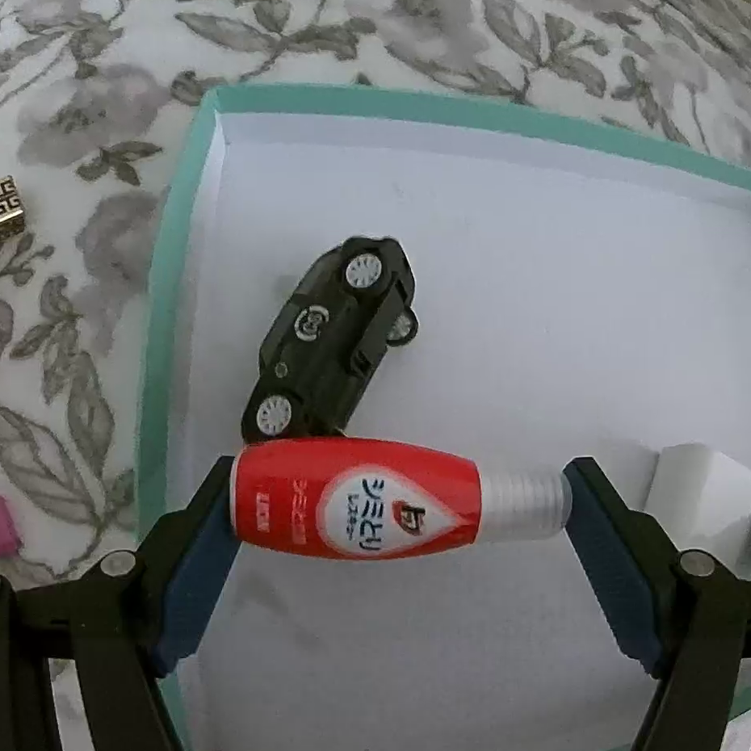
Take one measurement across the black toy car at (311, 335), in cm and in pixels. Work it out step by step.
True size: about 3.1 cm
Edges: (279, 312), (371, 379)
Apparent size = sqrt((371 - 279)^2 + (379 - 312)^2) = 114 px
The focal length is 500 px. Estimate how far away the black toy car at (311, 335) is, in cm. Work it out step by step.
Depth = focal length * true size / apparent size = 500 * 3.1 / 114 = 13.6 cm
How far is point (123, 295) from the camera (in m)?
0.15
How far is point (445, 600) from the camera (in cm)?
14.0
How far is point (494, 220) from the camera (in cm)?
17.9
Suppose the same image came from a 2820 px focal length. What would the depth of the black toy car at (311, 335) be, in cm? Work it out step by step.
Depth = focal length * true size / apparent size = 2820 * 3.1 / 114 = 76.7 cm
